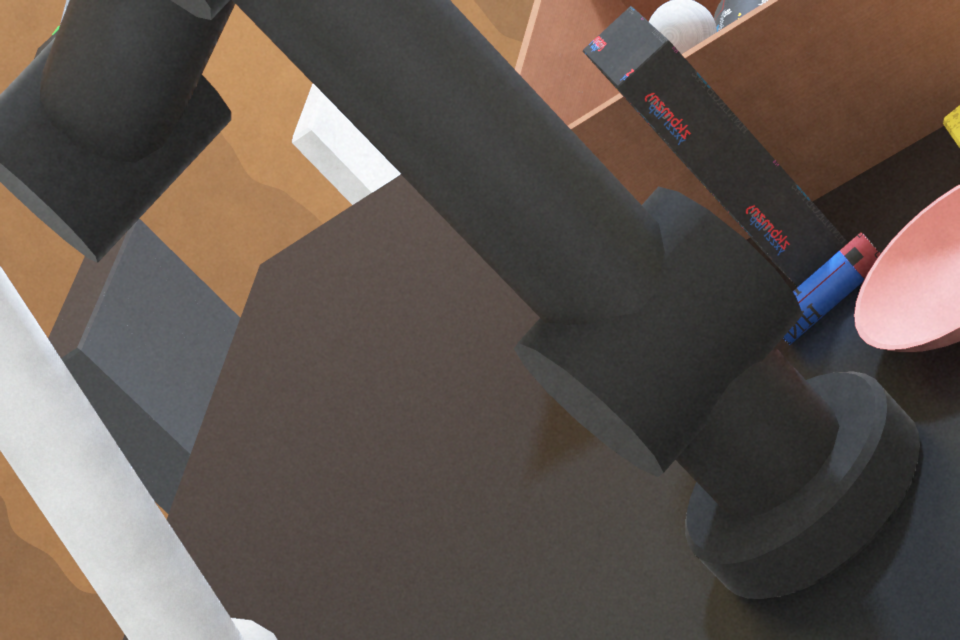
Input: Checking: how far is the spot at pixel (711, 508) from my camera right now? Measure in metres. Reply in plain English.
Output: It's about 1.47 metres away.
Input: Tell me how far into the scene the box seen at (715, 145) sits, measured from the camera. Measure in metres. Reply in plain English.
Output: 1.59 metres, roughly.
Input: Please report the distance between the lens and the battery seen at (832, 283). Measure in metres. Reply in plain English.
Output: Looks like 1.60 metres.
